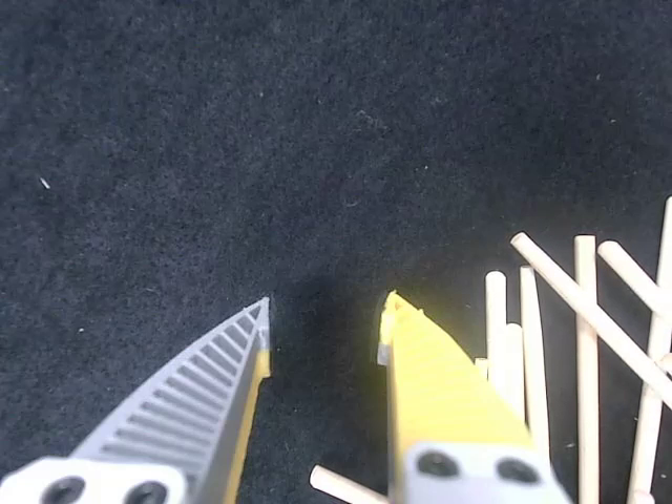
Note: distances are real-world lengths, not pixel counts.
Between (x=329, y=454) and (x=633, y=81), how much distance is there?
5.82 inches

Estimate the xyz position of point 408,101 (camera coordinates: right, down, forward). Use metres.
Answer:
(0.025, -0.043, 0.143)

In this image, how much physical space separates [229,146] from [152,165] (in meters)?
0.023

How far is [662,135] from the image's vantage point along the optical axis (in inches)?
5.82

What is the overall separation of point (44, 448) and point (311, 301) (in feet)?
0.298

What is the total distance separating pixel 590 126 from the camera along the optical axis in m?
0.146

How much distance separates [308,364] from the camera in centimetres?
14.6

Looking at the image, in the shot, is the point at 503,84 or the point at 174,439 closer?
the point at 174,439

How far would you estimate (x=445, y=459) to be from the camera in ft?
0.257

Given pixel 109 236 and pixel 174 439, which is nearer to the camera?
pixel 174 439

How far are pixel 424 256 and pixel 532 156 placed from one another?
0.045m

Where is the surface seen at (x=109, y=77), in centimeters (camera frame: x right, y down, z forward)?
(-6.1, -4.8, 13.7)

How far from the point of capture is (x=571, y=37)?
0.474 ft

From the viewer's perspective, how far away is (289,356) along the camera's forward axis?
14.5cm

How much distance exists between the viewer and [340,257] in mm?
144

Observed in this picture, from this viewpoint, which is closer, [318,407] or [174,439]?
[174,439]

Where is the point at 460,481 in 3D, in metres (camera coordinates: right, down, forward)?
(0.021, 0.036, 0.073)

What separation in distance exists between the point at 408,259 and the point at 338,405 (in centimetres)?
5.0

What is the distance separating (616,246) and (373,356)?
0.081 meters

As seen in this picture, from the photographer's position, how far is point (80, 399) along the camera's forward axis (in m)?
0.142

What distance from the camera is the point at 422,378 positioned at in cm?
9.9
